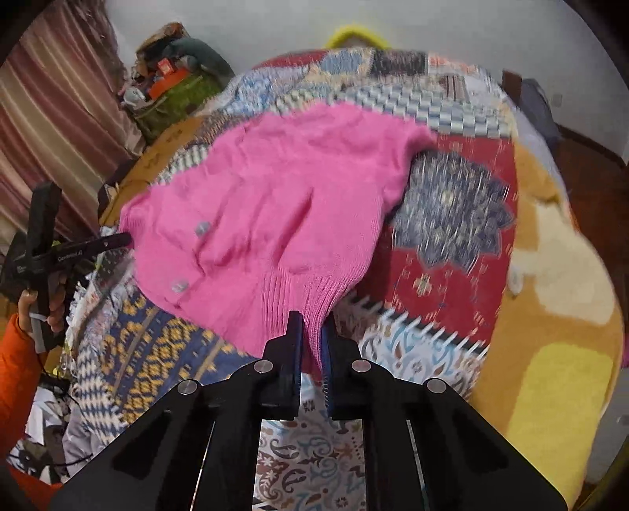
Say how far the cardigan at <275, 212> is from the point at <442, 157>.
Roughly 16 centimetres

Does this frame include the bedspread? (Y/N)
Y

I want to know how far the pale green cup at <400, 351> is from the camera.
I don't see a pale green cup.

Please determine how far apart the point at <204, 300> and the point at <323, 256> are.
Roughly 10 centimetres

